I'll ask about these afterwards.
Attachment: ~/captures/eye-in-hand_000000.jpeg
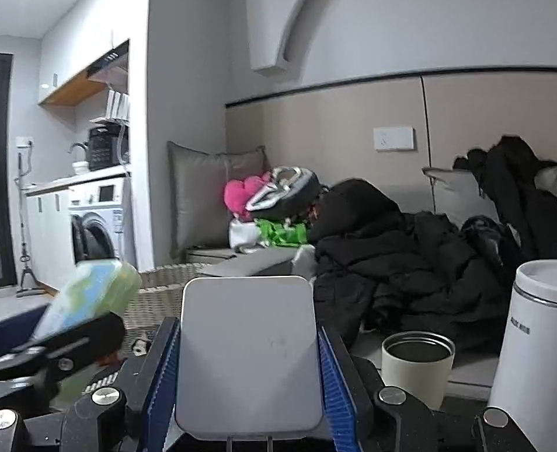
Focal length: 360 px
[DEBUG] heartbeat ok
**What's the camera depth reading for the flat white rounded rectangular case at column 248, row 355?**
0.103 m

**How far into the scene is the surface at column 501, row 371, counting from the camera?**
0.295 m

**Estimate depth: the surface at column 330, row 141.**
1.548 m

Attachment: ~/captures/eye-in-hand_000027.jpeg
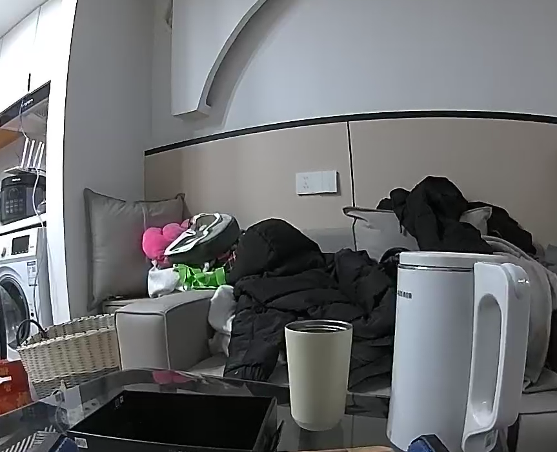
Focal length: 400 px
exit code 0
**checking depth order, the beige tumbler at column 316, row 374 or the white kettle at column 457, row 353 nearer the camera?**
the white kettle

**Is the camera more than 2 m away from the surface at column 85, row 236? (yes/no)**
no

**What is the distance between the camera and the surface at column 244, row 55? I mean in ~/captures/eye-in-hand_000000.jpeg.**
1.780 m

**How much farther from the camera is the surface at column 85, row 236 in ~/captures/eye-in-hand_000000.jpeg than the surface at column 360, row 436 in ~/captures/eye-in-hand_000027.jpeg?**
1.097 m

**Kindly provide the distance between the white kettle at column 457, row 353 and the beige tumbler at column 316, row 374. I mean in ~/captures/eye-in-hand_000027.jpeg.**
0.168 m

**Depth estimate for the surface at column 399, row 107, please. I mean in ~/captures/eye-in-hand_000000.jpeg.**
1.362 m

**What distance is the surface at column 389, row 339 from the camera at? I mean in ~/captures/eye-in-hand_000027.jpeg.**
0.849 m

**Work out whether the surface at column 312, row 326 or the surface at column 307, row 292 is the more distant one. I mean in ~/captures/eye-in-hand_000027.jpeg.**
the surface at column 307, row 292

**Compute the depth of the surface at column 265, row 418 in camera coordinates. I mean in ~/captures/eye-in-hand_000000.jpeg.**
0.091 m

